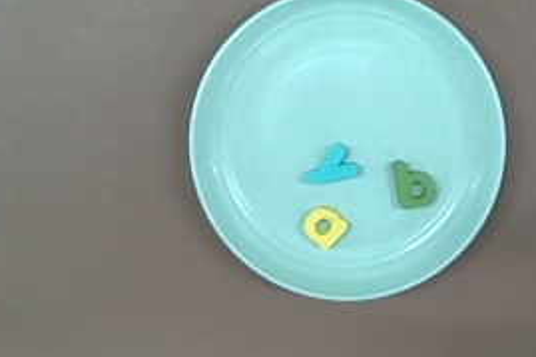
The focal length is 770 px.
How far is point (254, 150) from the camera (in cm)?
50.5
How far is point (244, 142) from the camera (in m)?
0.503
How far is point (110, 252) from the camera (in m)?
0.532
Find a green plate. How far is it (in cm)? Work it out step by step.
Pixel: (345, 58)
Edge pixels: (190, 142), (505, 142)
Size in the image = 505 - 190 = 315 px
Actual size ≈ 19.8 cm
Distance = focal length × actual size / size in the image = 770 × 19.8 / 315 = 48.4 cm
